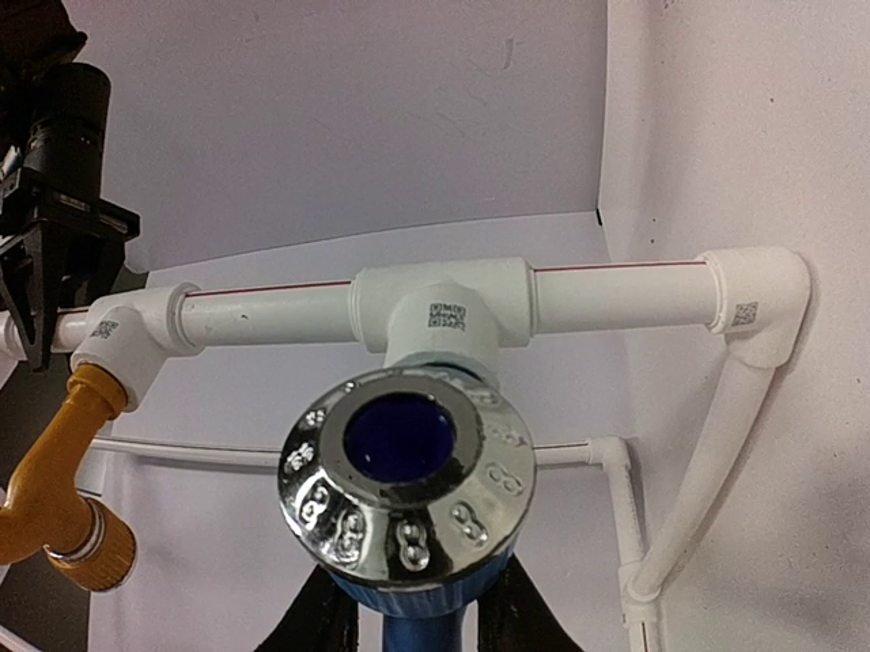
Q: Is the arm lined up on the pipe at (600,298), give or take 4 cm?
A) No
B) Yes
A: A
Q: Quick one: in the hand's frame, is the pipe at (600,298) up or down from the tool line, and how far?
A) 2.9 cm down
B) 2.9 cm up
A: B
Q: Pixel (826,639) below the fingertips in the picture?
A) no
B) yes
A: B
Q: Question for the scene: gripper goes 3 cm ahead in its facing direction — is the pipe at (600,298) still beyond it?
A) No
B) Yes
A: B
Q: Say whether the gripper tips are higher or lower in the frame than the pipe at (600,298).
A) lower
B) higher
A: A
